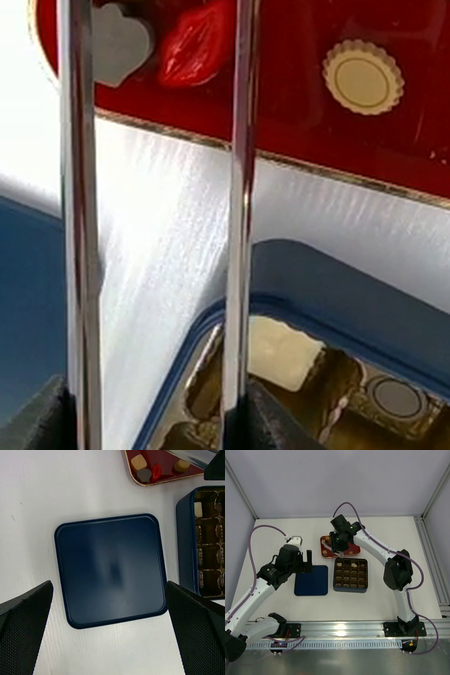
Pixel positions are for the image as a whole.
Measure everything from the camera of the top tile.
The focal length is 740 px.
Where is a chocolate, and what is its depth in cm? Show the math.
Pixel: (364, 78)
Edges: (334, 48), (392, 107)
Size in the image = sqrt((392 - 334)^2 + (107 - 48)^2) = 83 px
True size ≈ 2.3 cm
Distance = focal length * true size / size in the image = 740 * 2.3 / 83 = 20.5 cm
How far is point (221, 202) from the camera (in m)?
0.248
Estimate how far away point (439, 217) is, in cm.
23.2
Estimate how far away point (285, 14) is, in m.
0.219
